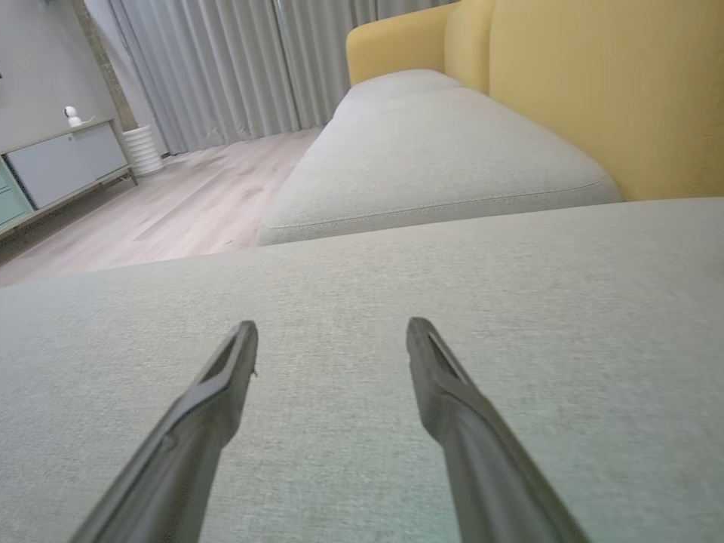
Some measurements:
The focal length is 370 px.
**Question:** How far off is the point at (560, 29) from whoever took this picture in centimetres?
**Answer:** 76.8 cm

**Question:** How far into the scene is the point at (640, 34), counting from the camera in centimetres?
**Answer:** 52.3 cm

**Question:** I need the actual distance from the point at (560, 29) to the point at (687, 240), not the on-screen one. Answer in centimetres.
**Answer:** 65.8 cm

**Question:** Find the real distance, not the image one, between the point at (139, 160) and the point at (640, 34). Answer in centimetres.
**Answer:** 332.8 cm

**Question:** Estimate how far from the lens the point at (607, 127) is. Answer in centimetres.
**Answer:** 61.6 cm

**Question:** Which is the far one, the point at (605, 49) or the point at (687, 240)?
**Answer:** The point at (605, 49)

